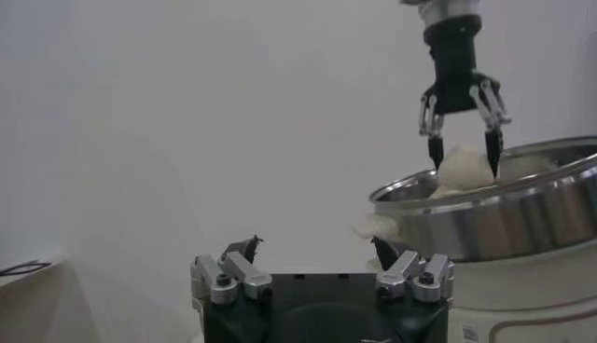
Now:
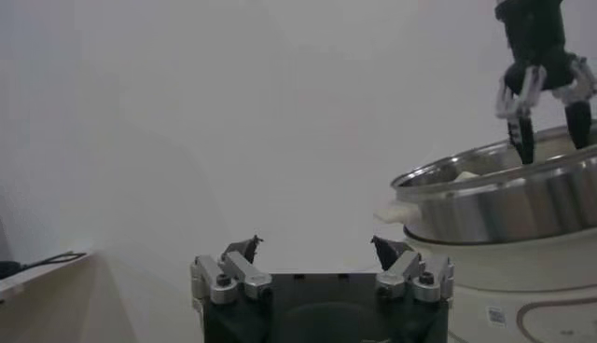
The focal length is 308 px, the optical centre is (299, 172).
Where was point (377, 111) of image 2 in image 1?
[359, 121]
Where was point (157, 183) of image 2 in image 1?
[131, 189]
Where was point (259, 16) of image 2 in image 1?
[243, 22]
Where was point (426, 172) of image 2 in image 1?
[405, 185]
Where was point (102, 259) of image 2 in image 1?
[69, 268]
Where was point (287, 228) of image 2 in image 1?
[266, 238]
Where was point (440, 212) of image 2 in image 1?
[417, 229]
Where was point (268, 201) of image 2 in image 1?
[247, 210]
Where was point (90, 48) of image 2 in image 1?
[63, 46]
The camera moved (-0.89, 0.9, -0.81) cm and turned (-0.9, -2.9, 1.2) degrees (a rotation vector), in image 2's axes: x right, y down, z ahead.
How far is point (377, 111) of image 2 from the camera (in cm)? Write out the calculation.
Same point in image 1: (359, 121)
Lens distortion: small
Without the rotation = (359, 121) rotated by (0.9, 2.9, -1.2) degrees = (374, 114)
Disparity in x = 374 − 377 = -3 px, too small to triangulate
Estimated depth ≈ 73.3 cm
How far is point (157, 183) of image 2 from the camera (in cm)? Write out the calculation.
Same point in image 1: (131, 189)
Lens distortion: small
Without the rotation = (131, 189) rotated by (0.9, 2.9, -1.2) degrees = (151, 187)
Disparity in x = 151 − 157 = -6 px, too small to triangulate
Estimated depth ≈ 67.3 cm
